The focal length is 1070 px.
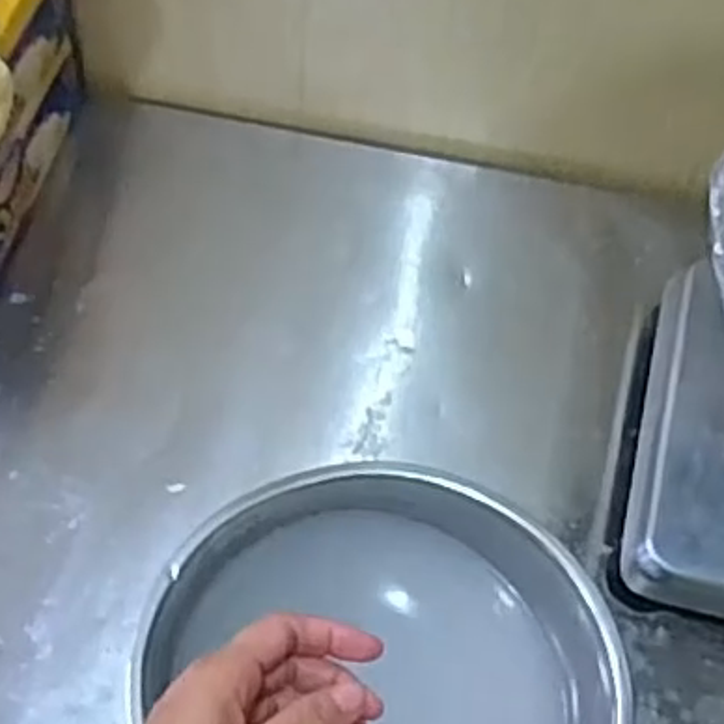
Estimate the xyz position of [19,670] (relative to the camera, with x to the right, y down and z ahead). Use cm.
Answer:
(-21.0, 19.0, 62.7)

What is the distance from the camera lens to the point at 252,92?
88.3 cm

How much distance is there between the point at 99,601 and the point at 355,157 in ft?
1.356

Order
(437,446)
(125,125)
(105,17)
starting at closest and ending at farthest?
(437,446), (105,17), (125,125)

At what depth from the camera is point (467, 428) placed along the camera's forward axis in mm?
758

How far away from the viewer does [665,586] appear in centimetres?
65.9

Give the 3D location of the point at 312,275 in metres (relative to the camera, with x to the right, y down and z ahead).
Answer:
(-0.038, -0.063, 0.814)

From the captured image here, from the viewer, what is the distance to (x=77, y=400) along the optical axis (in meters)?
0.746

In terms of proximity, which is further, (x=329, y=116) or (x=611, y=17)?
(x=329, y=116)

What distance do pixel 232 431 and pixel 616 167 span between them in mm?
343

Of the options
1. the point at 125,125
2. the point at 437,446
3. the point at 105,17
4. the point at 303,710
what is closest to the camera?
the point at 303,710

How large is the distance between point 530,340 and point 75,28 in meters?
0.425

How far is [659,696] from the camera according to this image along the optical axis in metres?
0.662

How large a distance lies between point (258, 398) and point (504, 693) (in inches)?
10.35

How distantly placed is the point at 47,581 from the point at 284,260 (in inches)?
11.99

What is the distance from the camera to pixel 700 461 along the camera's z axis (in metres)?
0.679

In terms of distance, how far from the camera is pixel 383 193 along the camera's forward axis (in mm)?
853

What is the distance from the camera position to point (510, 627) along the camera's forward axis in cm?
63.3

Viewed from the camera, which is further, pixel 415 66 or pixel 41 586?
pixel 415 66

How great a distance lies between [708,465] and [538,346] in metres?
0.155

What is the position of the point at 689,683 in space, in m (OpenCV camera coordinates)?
(0.198, 0.197, 0.668)

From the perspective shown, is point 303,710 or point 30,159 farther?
point 30,159

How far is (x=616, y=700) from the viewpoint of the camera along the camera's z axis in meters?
0.581
